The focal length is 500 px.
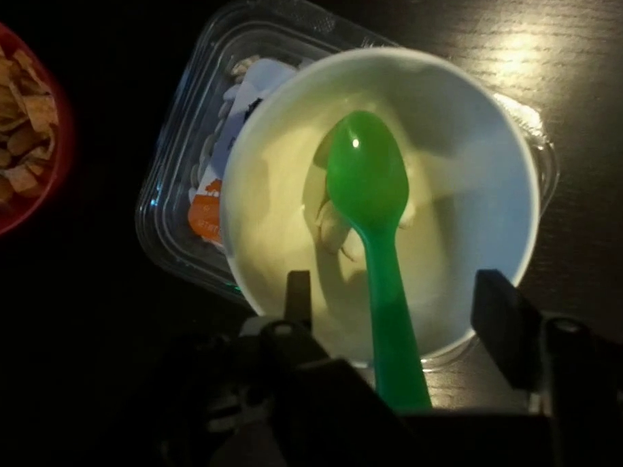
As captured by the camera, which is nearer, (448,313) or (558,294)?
(448,313)

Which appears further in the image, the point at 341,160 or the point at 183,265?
the point at 183,265

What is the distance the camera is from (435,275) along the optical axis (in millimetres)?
218

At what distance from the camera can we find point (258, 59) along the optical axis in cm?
23.4

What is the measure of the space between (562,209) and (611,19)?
114mm

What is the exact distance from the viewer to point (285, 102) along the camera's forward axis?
0.181m

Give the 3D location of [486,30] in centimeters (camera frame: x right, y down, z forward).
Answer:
(10.3, -12.0, 29.7)

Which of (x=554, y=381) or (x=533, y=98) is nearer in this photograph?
(x=554, y=381)

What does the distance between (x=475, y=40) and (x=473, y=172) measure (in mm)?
136

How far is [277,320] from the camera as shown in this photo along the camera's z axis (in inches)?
5.02

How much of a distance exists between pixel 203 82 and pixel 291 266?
0.325 feet

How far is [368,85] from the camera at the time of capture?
7.58 inches

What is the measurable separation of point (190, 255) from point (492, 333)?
150 mm

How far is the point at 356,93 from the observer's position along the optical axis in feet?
0.640

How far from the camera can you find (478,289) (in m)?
0.165

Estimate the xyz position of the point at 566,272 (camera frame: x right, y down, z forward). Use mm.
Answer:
(163, 25, 321)

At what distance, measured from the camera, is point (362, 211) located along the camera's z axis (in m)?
0.197

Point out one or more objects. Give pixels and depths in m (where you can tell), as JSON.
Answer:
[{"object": "clear plastic container", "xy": [186, 164]}, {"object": "green spoon", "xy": [379, 264], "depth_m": 0.187}, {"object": "white bowl", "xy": [464, 170], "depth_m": 0.206}]
